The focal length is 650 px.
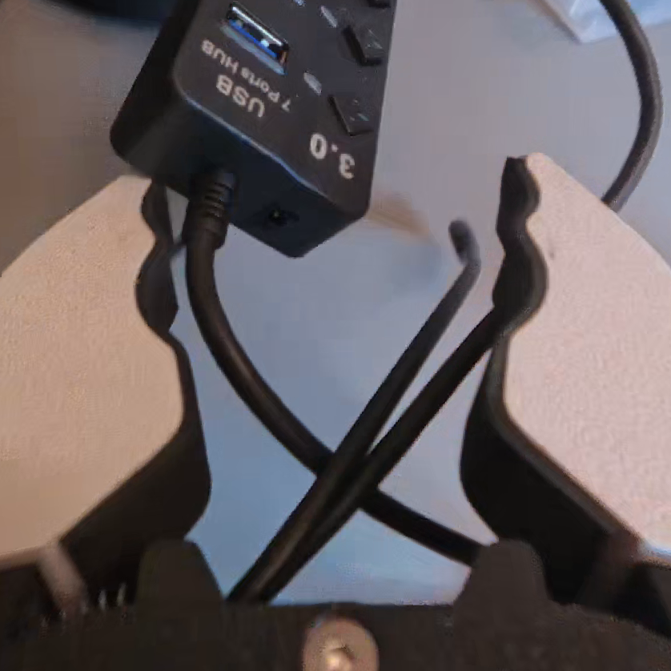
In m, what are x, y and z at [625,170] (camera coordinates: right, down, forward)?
(0.081, -0.048, 0.174)

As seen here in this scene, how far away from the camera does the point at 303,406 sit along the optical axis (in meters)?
0.235

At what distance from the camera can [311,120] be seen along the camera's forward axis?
11.7cm

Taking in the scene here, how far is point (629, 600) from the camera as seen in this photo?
6.8 centimetres

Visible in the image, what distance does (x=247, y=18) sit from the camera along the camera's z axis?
11.1cm

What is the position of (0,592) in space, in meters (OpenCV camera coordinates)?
(-0.030, 0.022, 0.064)

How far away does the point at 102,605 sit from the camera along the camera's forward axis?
7.5 centimetres

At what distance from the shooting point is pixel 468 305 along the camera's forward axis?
0.823 feet

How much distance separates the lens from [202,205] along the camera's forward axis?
110 mm

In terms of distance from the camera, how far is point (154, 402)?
0.079 m

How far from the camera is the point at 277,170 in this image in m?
0.110
